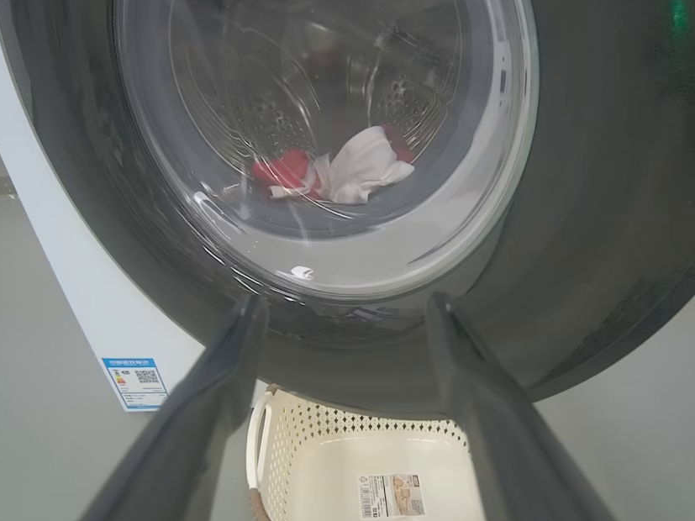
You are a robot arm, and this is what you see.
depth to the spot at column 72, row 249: 43 cm.
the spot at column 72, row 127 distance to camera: 33 cm.
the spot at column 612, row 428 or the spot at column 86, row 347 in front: The spot at column 612, row 428.
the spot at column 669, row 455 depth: 57 cm.
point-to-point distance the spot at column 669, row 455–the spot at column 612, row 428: 7 cm.
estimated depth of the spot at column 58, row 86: 31 cm.
